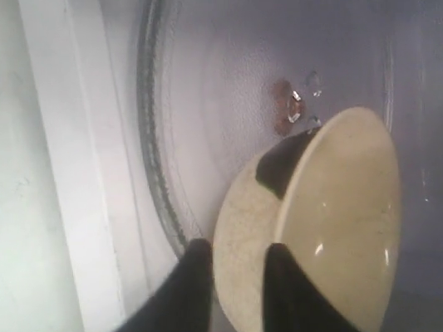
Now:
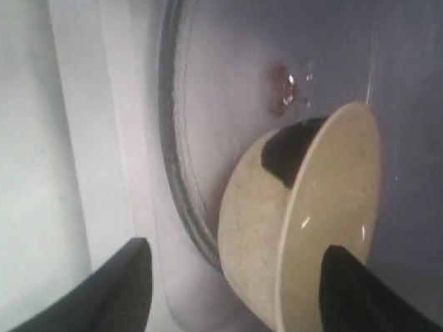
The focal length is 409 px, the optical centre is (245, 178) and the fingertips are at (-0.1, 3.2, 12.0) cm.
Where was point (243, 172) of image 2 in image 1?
[238, 188]
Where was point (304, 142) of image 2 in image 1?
[300, 148]
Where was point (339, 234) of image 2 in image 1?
[358, 260]
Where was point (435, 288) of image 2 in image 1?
out of view
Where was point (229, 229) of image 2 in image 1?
[223, 253]
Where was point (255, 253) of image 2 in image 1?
[247, 278]
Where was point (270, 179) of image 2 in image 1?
[263, 192]
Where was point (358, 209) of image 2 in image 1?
[378, 231]
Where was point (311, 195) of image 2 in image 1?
[321, 216]
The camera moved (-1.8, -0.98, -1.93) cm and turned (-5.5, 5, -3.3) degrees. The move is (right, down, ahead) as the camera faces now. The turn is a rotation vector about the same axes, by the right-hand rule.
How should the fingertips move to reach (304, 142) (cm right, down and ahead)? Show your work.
In image 1: (300, 148)
Lens distortion: small
With the camera's turn undone = (300, 148) rotated by (5.5, -5, 3.3) degrees = (267, 111)
Parallax in x = 267 - 304 = -37 px
Pixels from centre = 267 - 245 = 22 px
Depth = (focal length * move right - pixels from centre * move ahead) / parallax = (409 * (-1.8) - 22 * (-1.93)) / (-37) = (-736.2 - (-42.46)) / (-37) = -693.74 / (-37) = 18.7 cm
Right of the camera = (x - centre x) * depth / focal length = (304 - 245) * 18.7 / 409 = 2.7 cm
Down from the camera = (y - centre y) * depth / focal length = (142 - 178) * 18.7 / 409 = -1.6 cm
Offset = (right, down, depth) - fingertips = (2.7, -1.6, 18.7) - (-0.1, 3.2, 12.0) = (2.8, -4.8, 6.7) cm
Between the fingers? no
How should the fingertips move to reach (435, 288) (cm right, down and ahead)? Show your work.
In image 1: out of view, so can't triangulate
Depth by eye ≈ 31.6 cm
Right of the camera ≈ 14.5 cm
Down from the camera ≈ 8.5 cm
Offset = (right, down, depth) - fingertips = (14.5, 8.5, 31.6) - (-0.1, 3.2, 12.0) = (14.6, 5.3, 19.6) cm
Between the fingers? no
